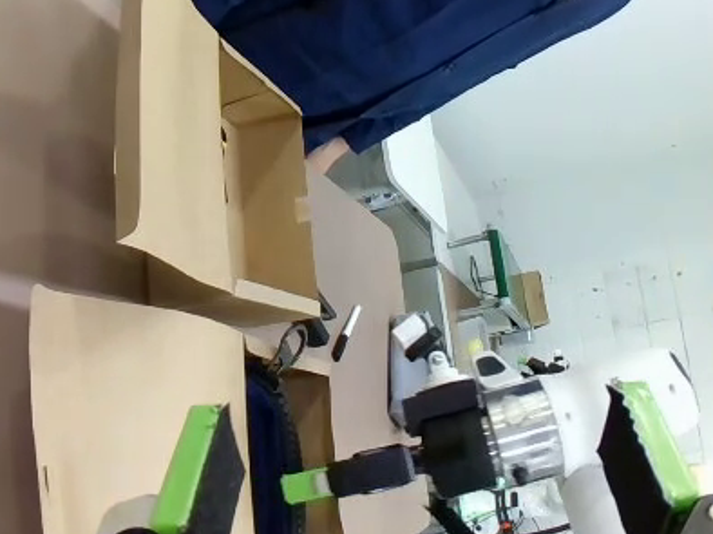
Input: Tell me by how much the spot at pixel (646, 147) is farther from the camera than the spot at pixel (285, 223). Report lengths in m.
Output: 2.908
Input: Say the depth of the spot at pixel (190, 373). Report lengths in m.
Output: 0.449
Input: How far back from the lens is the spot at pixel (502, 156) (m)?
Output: 3.736
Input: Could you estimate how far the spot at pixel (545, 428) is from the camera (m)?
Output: 0.480
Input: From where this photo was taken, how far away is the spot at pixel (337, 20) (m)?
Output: 0.772
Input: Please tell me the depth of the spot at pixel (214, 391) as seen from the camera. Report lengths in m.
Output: 0.466
